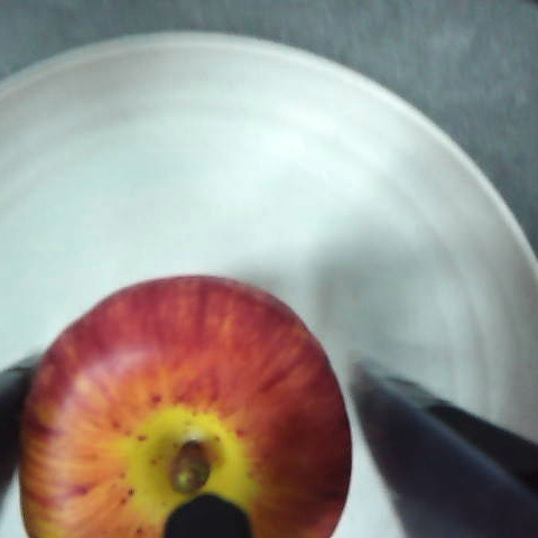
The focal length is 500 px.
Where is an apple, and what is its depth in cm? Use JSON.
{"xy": [188, 389], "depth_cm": 8.8}
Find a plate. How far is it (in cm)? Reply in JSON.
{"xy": [131, 159], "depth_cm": 17.3}
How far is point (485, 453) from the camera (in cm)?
8.5
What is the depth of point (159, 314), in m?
0.092
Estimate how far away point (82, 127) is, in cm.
17.7
